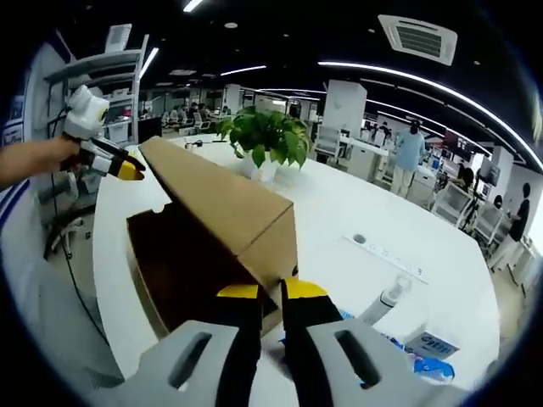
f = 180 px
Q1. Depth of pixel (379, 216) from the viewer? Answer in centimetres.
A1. Depth: 57.5 centimetres.

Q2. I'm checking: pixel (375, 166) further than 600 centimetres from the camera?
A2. Nope.

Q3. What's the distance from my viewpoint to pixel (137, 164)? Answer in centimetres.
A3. It's about 23.6 centimetres away.

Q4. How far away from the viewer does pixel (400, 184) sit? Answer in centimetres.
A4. Pixel (400, 184) sits about 215.0 centimetres away.

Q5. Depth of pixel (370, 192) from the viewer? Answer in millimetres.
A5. The depth is 772 millimetres.

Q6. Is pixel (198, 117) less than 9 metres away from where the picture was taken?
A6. Yep.

